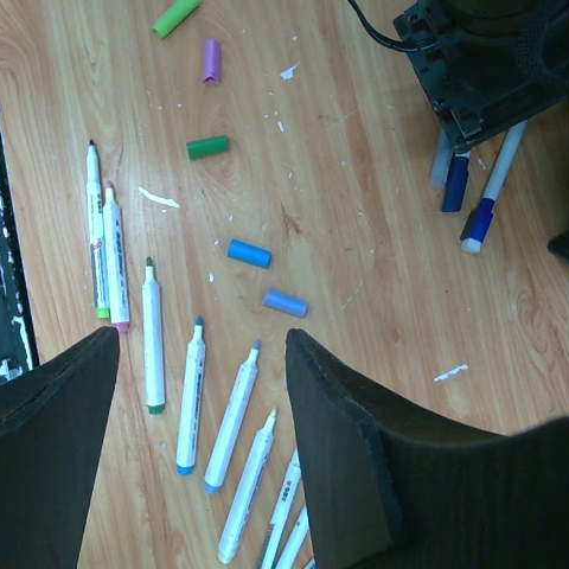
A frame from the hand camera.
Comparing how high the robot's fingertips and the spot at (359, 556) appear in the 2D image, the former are higher.
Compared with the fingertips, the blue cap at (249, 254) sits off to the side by 27mm right.
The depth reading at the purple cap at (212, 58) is 342mm.
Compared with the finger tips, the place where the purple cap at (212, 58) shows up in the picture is higher.
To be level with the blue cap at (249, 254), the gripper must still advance 149mm.
